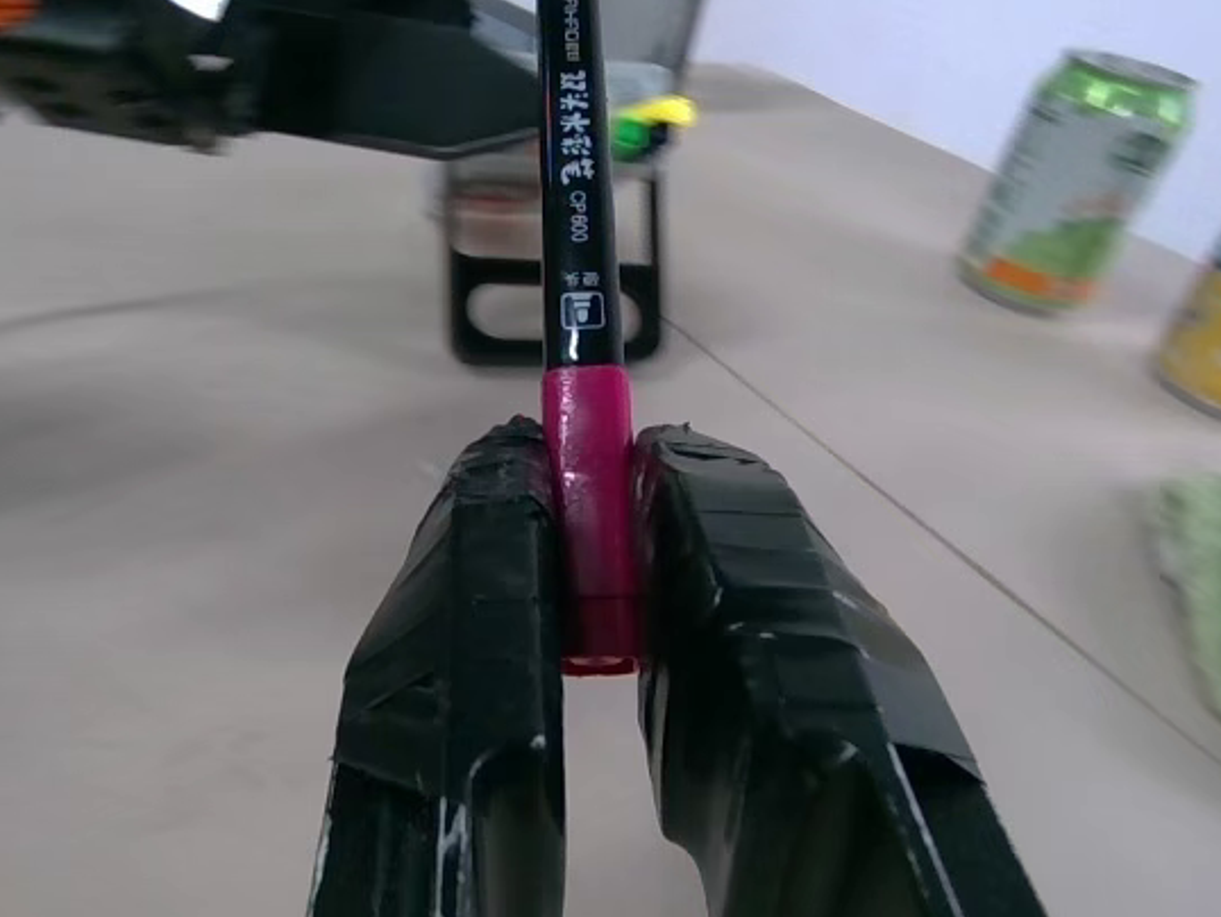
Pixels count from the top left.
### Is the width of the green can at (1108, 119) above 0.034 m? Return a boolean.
true

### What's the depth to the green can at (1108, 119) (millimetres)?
356 mm

